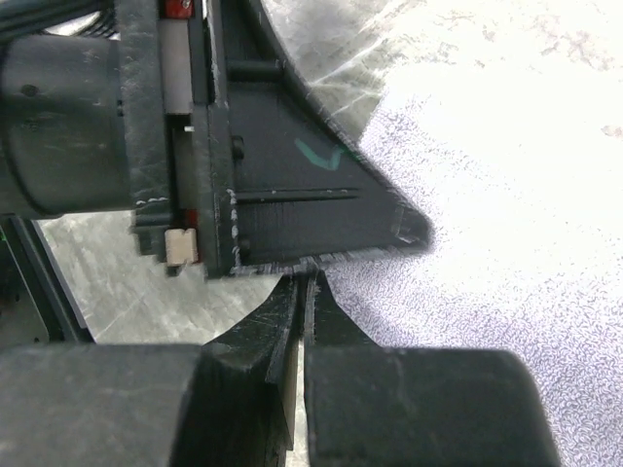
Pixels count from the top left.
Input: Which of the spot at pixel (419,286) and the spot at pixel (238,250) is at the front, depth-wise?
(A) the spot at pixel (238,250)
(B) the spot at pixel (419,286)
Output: (A)
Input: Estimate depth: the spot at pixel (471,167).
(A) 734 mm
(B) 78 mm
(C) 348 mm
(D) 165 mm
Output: (D)
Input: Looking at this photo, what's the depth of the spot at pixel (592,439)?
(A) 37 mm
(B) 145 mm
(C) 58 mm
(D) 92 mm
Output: (B)
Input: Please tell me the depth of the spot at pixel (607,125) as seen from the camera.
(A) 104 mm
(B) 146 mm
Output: (B)
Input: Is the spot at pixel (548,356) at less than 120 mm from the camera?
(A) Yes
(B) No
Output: (B)
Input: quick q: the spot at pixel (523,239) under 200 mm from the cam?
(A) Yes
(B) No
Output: (A)
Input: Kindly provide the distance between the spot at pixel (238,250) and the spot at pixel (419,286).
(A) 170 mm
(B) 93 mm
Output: (B)
